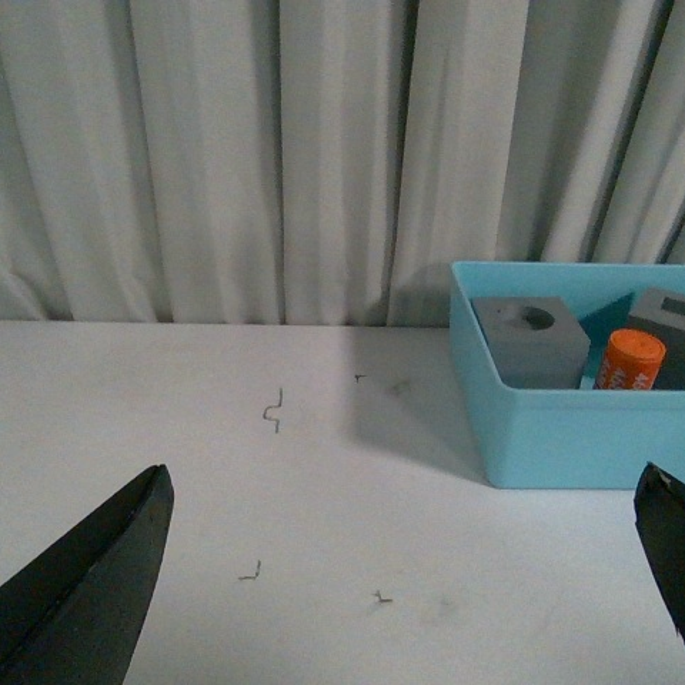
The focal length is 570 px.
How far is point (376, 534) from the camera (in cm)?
42.0
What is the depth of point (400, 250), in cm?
61.5
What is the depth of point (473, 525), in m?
0.428
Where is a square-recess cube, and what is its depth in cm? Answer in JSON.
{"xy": [684, 336], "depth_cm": 51.4}
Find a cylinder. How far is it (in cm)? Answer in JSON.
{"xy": [630, 360], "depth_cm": 47.0}
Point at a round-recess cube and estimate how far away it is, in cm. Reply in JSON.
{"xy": [530, 340], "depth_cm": 49.5}
